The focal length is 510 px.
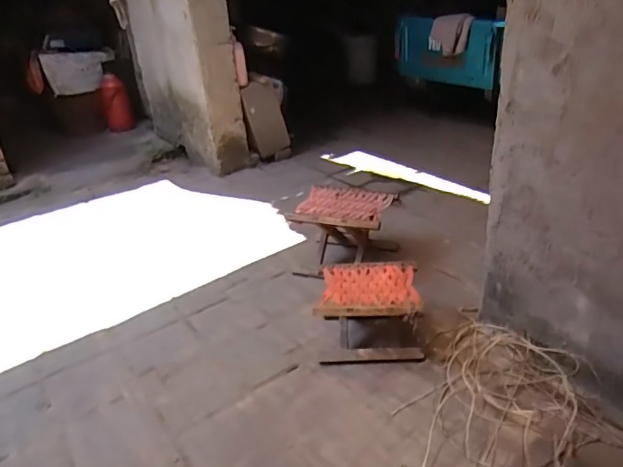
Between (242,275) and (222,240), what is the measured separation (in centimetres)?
71.5

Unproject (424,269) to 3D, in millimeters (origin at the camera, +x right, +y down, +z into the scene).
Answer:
(413, 132, 1820)

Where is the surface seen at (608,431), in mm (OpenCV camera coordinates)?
(688, 459, 1131)

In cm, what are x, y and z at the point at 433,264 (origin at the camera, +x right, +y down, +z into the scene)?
(44.8, 11.2, 182.7)

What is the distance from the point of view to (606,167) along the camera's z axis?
0.996m

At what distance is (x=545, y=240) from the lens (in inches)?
46.50

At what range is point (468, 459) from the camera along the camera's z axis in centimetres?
107.5

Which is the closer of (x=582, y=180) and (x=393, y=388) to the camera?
(x=582, y=180)

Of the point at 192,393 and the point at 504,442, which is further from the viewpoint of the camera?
the point at 192,393

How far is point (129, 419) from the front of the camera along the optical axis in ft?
4.194

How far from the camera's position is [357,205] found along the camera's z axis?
68.82 inches

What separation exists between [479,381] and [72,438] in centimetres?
99.5

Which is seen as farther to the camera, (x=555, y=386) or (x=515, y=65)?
(x=555, y=386)

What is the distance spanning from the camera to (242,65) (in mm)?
2669

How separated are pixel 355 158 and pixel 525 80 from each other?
1785mm

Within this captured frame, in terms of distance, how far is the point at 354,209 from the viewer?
5.671ft

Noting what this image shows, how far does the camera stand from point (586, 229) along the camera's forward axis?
1.085m

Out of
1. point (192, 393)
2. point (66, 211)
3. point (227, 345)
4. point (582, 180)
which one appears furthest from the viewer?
point (66, 211)

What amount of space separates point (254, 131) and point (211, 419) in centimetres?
186.6

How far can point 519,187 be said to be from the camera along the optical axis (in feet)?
3.864

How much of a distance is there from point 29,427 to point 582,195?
1418 millimetres

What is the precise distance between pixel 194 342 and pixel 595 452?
3.547ft

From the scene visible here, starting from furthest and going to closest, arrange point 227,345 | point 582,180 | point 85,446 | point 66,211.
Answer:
point 66,211 → point 227,345 → point 85,446 → point 582,180
